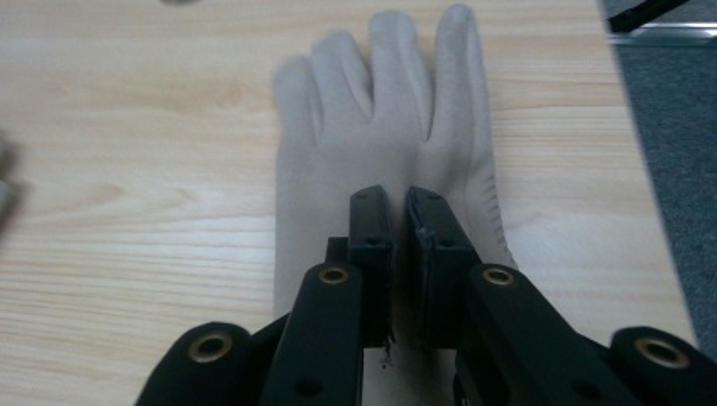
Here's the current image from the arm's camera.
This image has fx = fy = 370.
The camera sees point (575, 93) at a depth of 16.5 centimeters.
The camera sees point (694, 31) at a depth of 97.5 centimeters.
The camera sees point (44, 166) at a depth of 18.1 centimeters.
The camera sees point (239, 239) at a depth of 14.9 centimeters.
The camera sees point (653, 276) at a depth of 12.5 centimeters.
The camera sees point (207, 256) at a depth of 14.7 centimeters.
